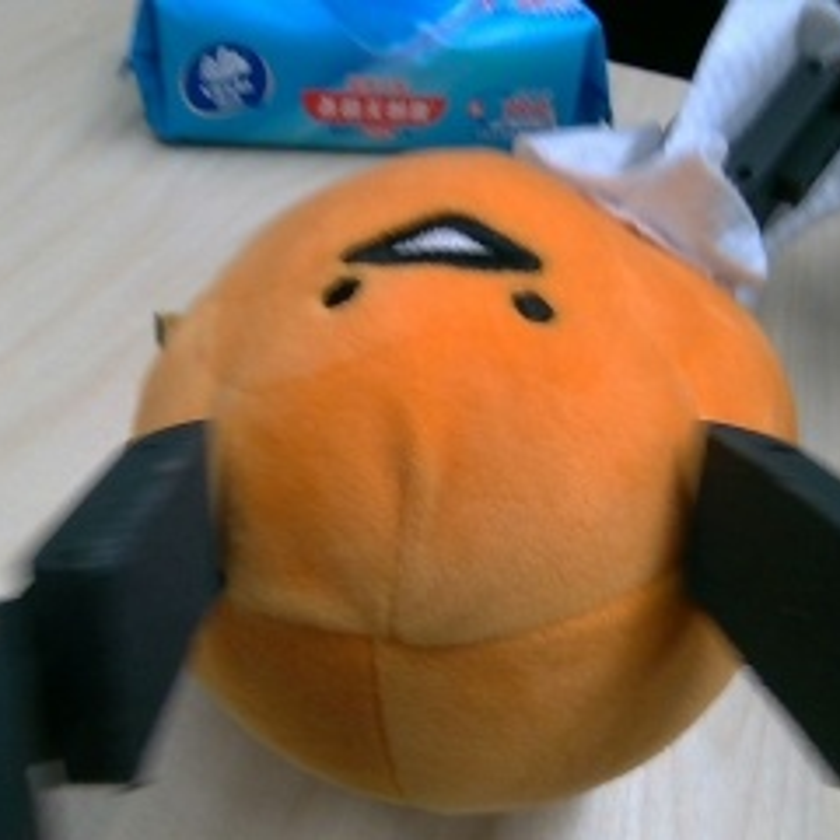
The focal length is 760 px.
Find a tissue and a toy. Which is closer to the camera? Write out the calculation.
Tissue: at (708, 159), depth: about 14.1 cm
Toy: at (449, 474), depth: about 8.2 cm
Depths: 8.2 < 14.1
Closer: toy
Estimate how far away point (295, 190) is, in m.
0.314
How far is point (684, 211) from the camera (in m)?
0.142
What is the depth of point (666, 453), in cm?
9.1
